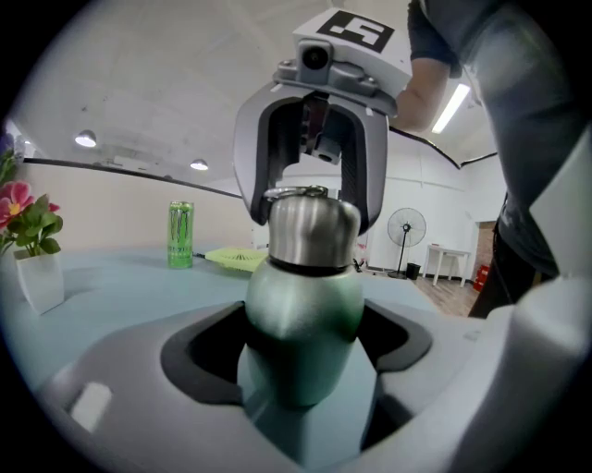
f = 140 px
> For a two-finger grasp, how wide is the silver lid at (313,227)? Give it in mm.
53
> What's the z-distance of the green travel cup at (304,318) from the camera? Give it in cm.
7.2
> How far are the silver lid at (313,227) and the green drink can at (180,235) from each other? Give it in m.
0.317
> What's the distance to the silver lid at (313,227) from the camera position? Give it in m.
0.072
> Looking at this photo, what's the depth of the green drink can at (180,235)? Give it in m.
0.256
